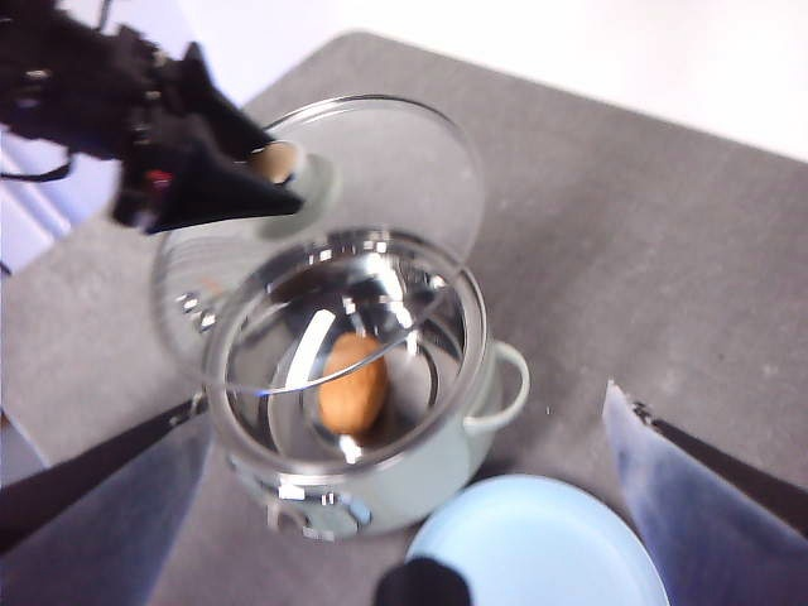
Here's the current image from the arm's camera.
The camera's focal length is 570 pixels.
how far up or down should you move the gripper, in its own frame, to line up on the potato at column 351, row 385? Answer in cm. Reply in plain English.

The gripper's vertical error to the potato at column 351, row 385, expressed in its own frame, is 16.1 centimetres down.

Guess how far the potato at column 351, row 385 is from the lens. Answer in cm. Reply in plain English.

The estimated depth of the potato at column 351, row 385 from the camera is 46.7 centimetres.

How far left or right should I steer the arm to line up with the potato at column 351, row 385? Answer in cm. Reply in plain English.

In the left-right direction, the potato at column 351, row 385 is displaced from the claw by 5.0 centimetres to the left.

